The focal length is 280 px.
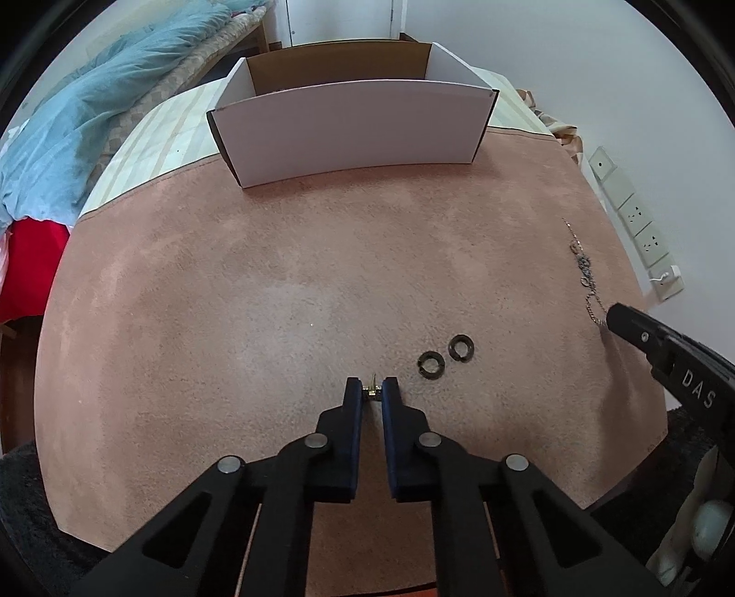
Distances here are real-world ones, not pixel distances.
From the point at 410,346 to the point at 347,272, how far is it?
0.171ft

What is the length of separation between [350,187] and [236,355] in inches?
4.97

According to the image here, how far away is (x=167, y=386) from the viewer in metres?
0.124

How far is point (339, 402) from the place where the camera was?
0.127 m

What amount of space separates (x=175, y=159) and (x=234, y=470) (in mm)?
279

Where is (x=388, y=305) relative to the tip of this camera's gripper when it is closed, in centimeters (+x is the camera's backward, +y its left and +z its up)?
(-1.4, -1.0, 3.8)

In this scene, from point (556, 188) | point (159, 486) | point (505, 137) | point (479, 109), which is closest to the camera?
point (159, 486)

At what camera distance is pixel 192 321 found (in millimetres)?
139

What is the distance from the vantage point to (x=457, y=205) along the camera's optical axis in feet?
0.565

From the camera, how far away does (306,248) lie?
0.514 feet

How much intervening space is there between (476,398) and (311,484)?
93 mm

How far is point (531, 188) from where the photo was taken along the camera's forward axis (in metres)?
0.185

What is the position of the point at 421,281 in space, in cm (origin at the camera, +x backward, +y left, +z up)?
(-15.0, -2.9, 1.6)

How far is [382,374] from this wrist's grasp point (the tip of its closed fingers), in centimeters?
0.8

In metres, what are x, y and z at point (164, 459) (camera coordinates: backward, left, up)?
(-0.109, 0.113, -0.082)

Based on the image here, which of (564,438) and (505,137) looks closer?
(564,438)

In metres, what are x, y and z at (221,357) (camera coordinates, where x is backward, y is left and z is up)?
(-0.132, 0.077, -0.024)

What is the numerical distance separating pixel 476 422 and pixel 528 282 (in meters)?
0.090

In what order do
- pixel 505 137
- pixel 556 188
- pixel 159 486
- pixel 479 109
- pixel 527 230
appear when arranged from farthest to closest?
pixel 505 137 → pixel 556 188 → pixel 527 230 → pixel 479 109 → pixel 159 486

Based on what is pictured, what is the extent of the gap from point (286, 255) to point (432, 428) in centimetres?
12.1

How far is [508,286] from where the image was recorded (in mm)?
151

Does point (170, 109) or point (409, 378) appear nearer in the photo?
point (409, 378)

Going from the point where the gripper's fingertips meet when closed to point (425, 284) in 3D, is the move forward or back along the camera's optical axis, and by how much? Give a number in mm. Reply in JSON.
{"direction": "forward", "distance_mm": 19}

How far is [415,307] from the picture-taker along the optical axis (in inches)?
5.69

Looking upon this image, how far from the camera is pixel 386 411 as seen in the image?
0.098 meters

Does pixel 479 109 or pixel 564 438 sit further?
pixel 479 109

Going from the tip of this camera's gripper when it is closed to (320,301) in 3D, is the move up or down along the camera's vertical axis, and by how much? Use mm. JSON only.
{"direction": "up", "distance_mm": 40}
